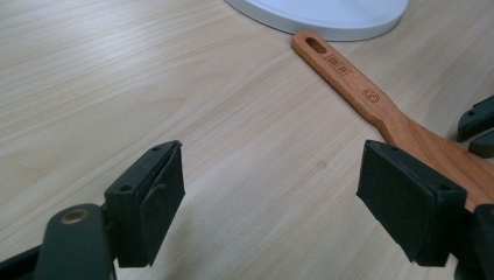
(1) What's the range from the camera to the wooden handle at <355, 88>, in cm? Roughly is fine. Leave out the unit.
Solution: 18
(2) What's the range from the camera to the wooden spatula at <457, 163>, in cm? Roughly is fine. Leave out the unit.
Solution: 16
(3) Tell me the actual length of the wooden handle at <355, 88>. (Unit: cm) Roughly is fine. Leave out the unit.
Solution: 10
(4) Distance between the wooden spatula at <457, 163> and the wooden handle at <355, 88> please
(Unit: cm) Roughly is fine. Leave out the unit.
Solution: 8
